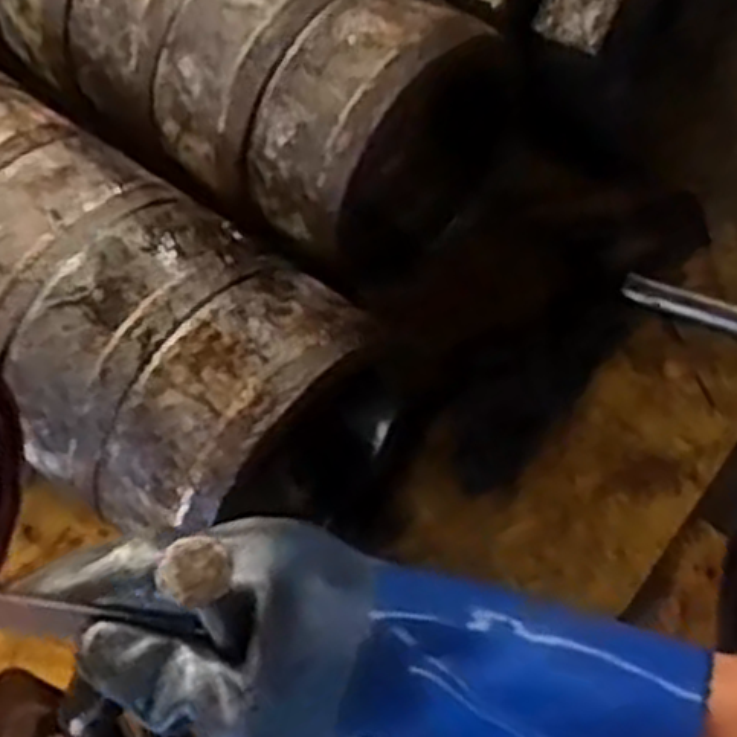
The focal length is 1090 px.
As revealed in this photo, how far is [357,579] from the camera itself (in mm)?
351

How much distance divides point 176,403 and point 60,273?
12.7 centimetres

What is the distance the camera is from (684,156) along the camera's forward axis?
95.2cm

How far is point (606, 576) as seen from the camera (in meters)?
0.839

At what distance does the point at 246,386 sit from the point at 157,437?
0.207 feet

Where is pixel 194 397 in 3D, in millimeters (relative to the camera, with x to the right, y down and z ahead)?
(-105, 19, 698)

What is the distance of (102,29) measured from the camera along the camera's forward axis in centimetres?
86.8

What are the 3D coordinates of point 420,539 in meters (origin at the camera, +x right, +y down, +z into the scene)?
(0.043, 0.140, 0.890)

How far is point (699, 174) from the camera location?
37.67 inches

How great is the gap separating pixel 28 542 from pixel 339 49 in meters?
0.475

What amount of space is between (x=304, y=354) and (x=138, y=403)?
0.107 metres

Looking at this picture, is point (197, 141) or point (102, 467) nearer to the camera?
point (102, 467)

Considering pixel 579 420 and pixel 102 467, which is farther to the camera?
pixel 579 420

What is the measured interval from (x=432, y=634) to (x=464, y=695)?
0.022 meters

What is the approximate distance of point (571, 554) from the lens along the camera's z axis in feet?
2.762

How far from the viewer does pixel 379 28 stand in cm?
78.4

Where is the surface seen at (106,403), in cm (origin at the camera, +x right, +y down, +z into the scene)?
(-16.2, 2.3, 71.8)

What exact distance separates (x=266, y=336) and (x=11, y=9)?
39.0 centimetres

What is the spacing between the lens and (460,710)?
32.2 centimetres

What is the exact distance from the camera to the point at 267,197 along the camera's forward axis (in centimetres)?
82.9
